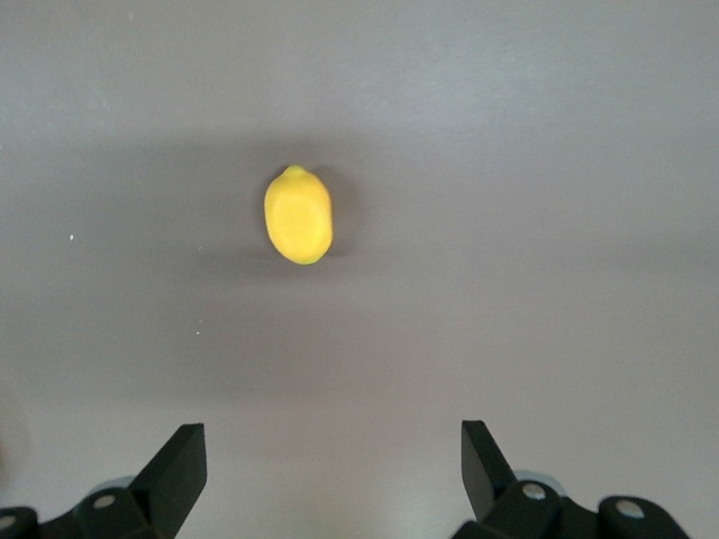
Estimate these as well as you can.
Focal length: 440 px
Operator: Is the point at (345,182) more in the foreground than the point at (411,422)?
(A) No
(B) Yes
Robot: (B) Yes
Operator: Measure the straight-line distance from the point at (366,127) to the point at (345,182).
(A) 1.2cm
(B) 2.6cm
(C) 11.7cm
(D) 5.5cm
Robot: (D) 5.5cm
Operator: How distant is the point at (99,304) from the point at (299,319)?
(A) 4.8cm
(B) 21.8cm
(C) 10.2cm
(D) 2.2cm
Robot: (B) 21.8cm
Operator: Which of the point at (613,303) and the point at (372,44) is at the front, depth-wise?
(A) the point at (372,44)
(B) the point at (613,303)
Robot: (A) the point at (372,44)
Operator: Depth order question: does the point at (99,304) come after the point at (366,127) going away from the camera?
(A) No
(B) Yes
Robot: (B) Yes
Operator: How far is it from the point at (372,44) over to the point at (411,422)?
(A) 24.1cm
(B) 69.1cm
(C) 14.2cm
(D) 40.8cm
Robot: (D) 40.8cm
